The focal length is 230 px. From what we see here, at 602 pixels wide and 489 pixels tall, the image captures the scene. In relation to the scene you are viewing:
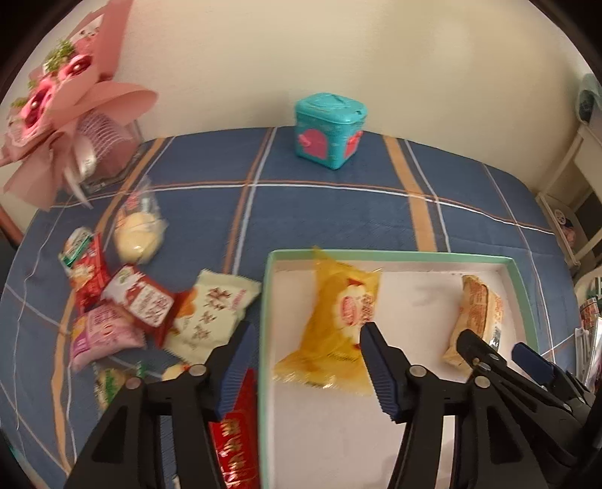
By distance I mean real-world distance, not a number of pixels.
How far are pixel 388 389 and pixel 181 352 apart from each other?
0.165 m

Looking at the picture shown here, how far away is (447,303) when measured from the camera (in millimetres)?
204

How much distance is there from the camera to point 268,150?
0.311 meters

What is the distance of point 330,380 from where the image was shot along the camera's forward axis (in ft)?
0.484

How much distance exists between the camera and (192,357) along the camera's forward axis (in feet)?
0.539

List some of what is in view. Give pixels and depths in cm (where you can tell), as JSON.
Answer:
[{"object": "teal toy box", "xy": [329, 129], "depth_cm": 24.2}, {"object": "barcode", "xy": [495, 338], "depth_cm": 14.8}, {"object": "yellow snack packet", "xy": [338, 319], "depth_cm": 14.6}, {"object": "pink bouquet", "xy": [63, 101]}, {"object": "red packet", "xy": [237, 444], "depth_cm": 12.5}]

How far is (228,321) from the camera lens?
17.6 cm

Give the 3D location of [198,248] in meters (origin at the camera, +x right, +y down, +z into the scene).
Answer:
(-0.111, -0.017, 0.225)

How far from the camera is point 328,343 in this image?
0.458 feet

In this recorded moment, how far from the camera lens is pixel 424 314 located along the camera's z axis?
0.199 meters

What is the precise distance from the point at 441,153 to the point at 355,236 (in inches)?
11.77

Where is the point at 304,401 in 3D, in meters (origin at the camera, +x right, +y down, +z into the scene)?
(0.000, 0.109, 0.161)

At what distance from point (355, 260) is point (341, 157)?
0.521 ft

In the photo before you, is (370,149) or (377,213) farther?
(370,149)

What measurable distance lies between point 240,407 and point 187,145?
15.50 inches

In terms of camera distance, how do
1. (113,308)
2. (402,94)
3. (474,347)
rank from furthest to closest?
(402,94)
(113,308)
(474,347)

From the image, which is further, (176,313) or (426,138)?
(426,138)

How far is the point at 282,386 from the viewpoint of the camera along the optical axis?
0.166m
